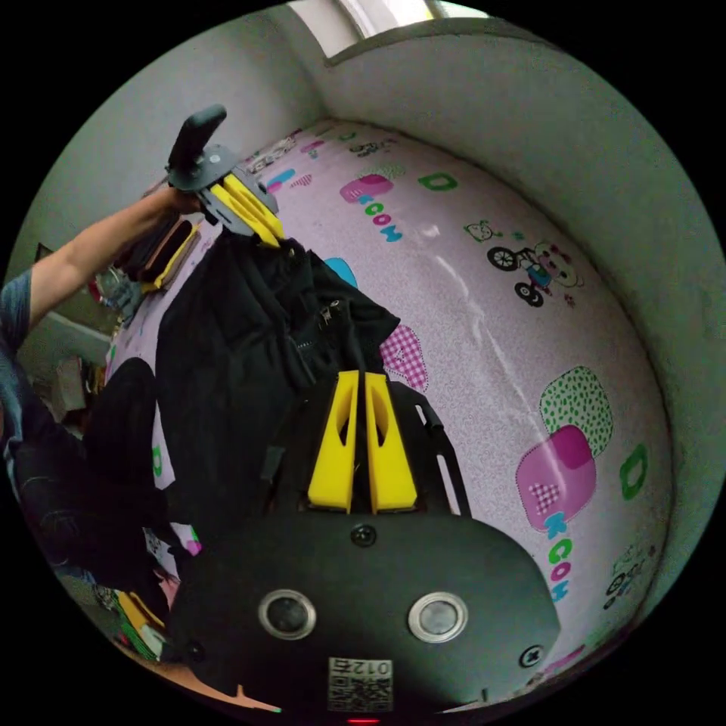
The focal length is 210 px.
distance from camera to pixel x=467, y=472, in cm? Approximately 22.6 centimeters
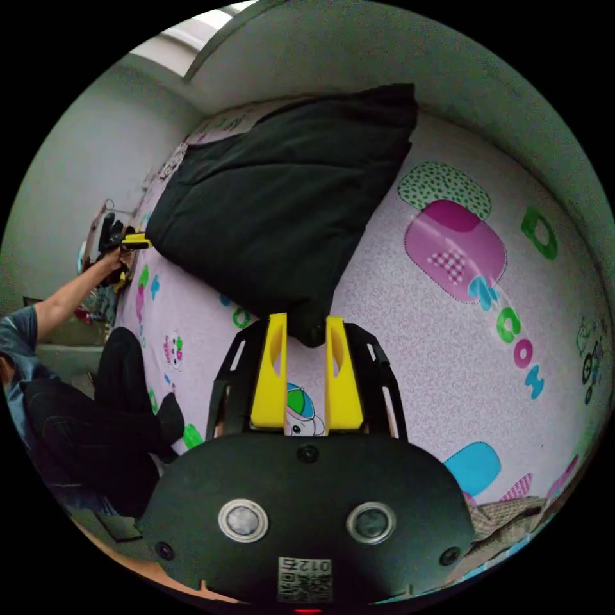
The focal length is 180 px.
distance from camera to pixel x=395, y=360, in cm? Approximately 19.6 centimeters
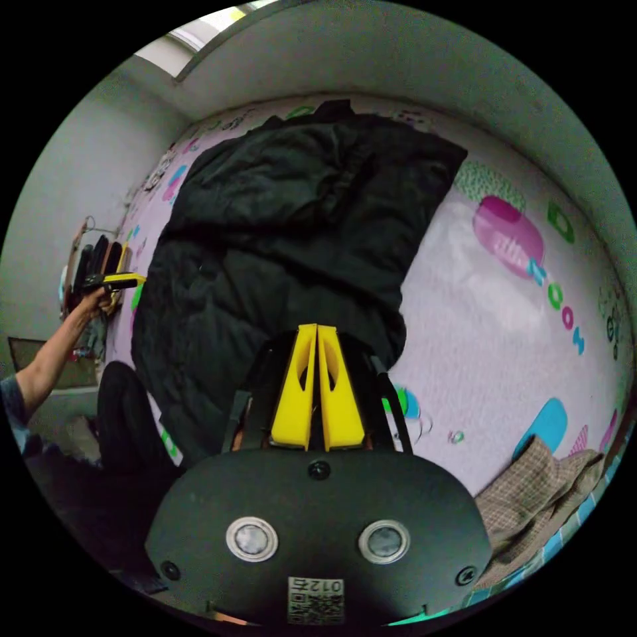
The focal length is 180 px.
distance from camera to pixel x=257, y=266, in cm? Approximately 24.1 centimeters
